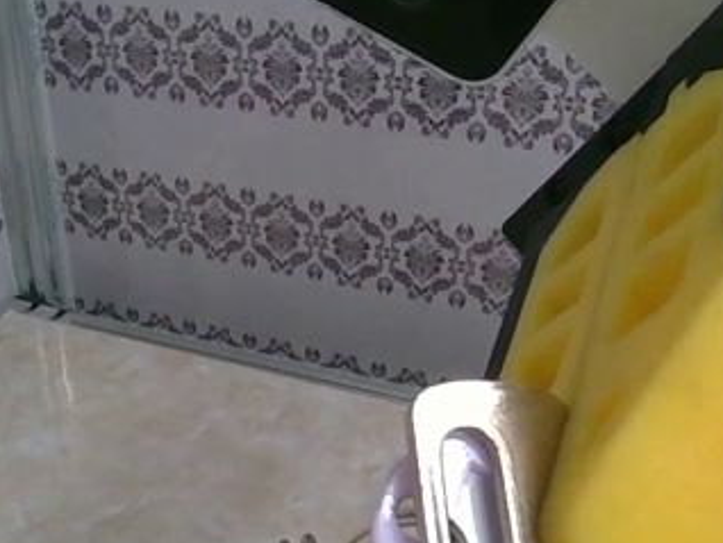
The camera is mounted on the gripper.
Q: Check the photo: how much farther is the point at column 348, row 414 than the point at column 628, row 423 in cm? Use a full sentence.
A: With the point at column 628, row 423 set to zero depth, the point at column 348, row 414 sits at 55.6 centimetres.
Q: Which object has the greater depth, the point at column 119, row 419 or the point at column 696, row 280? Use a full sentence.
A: Depth comparison of the point at column 119, row 419 and the point at column 696, row 280: the farther is the point at column 119, row 419.
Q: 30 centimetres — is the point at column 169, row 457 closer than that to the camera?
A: no
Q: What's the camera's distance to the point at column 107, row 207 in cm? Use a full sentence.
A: Along the camera's viewing axis, the point at column 107, row 207 is 78.4 centimetres out.
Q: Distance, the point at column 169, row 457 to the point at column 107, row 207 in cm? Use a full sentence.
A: Measured in 3D, the distance from the point at column 169, row 457 to the point at column 107, row 207 is 28.9 centimetres.
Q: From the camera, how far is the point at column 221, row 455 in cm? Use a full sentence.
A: The photo places the point at column 221, row 455 at a depth of 58.5 centimetres.
